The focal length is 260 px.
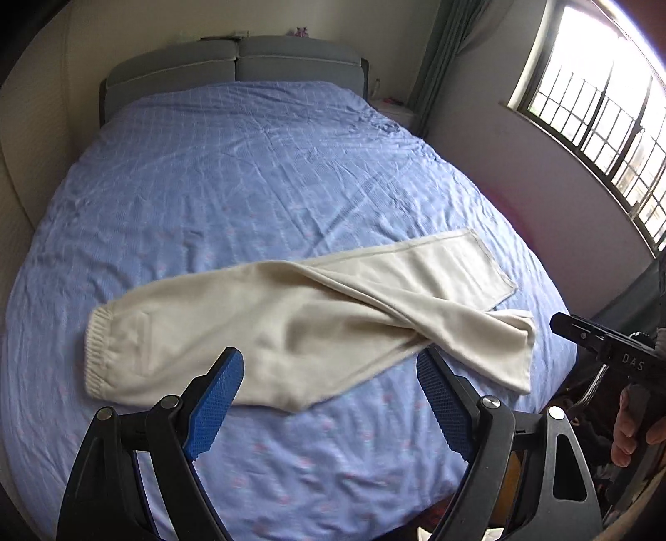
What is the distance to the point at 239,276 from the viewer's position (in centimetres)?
42.7

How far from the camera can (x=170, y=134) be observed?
741 mm

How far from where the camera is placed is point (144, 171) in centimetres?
58.1

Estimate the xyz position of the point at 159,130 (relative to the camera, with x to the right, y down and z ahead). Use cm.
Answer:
(-72.0, -64.9, 75.9)

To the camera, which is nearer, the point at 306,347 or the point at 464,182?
the point at 306,347

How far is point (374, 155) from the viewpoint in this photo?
0.837 meters

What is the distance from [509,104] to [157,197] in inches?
80.82

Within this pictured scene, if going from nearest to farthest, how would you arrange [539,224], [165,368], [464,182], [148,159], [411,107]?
[165,368]
[148,159]
[464,182]
[539,224]
[411,107]

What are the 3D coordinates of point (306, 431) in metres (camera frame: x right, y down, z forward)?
(-0.033, 0.213, 0.321)

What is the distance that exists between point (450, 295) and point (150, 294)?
22.88 inches

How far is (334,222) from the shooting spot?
56.8cm

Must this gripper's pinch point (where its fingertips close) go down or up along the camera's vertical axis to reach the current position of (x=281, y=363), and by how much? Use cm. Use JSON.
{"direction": "down", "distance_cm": 8.6}

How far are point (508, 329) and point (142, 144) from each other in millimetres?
1310

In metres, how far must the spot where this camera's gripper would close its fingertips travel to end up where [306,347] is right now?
0.268

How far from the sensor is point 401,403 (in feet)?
1.210

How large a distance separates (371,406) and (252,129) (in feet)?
3.149

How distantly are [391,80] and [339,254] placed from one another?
2.209 meters

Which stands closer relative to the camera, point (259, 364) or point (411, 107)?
point (259, 364)

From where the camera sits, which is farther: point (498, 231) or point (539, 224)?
point (539, 224)

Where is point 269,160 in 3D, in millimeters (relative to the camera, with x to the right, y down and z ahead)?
(-178, -362, 679)

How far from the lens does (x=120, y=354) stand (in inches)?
11.55

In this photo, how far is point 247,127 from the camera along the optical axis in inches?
32.00

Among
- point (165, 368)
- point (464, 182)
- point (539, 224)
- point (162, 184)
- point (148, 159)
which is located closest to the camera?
point (165, 368)

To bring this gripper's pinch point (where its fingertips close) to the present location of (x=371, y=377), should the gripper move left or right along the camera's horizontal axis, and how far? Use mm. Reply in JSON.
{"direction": "right", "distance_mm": 67}

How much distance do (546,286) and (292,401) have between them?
85.4 cm

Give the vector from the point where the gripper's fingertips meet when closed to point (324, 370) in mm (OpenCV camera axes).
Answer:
(-6, 95, 235)

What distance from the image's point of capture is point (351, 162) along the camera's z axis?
0.764 metres
